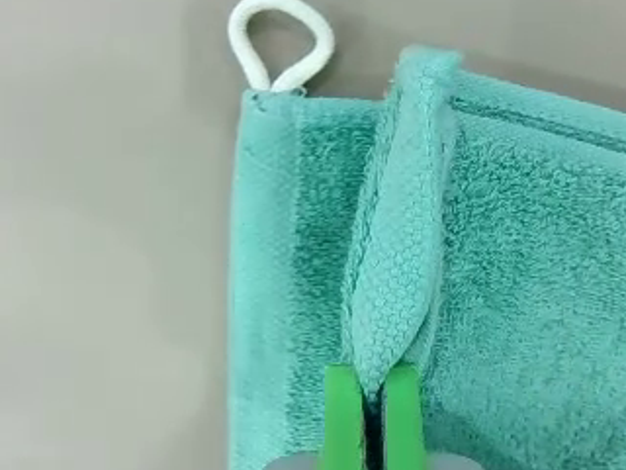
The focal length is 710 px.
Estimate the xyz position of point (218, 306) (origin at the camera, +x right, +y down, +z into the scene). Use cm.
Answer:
(-3.1, 2.3, 22.7)

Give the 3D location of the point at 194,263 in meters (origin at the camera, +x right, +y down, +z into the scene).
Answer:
(-0.037, 0.009, 0.223)

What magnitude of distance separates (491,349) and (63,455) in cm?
16.9

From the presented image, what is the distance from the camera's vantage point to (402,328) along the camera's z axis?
0.145m

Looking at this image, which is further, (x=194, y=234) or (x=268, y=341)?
(x=194, y=234)

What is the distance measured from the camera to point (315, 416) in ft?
0.651

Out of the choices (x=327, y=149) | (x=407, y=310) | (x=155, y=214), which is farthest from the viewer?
(x=155, y=214)

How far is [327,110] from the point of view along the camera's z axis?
0.596 ft

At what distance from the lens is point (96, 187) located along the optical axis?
217mm

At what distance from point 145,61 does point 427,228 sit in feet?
0.344

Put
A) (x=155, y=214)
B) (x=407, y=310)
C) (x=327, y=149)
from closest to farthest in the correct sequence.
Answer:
(x=407, y=310)
(x=327, y=149)
(x=155, y=214)

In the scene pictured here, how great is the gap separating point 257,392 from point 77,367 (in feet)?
0.257

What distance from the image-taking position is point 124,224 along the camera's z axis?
0.722 ft

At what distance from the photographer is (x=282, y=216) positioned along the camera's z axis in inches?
7.23

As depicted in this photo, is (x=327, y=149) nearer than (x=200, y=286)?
Yes

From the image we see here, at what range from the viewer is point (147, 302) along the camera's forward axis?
229 millimetres

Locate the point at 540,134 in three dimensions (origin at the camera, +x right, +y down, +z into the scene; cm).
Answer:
(5.8, -2.5, 17.3)

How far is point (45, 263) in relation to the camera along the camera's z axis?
22.7cm

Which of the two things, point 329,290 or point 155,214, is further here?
point 155,214

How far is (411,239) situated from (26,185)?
13.6 cm

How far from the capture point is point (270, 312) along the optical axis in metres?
0.191

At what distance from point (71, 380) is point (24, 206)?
6.5 centimetres

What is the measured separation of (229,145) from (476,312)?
86 millimetres
